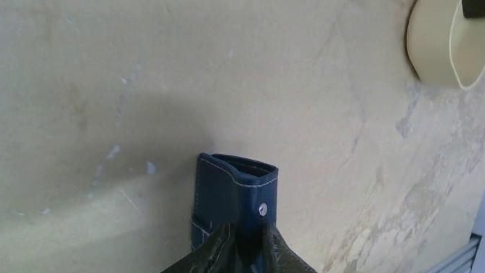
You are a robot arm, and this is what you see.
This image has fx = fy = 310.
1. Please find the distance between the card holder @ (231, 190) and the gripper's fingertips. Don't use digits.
two centimetres
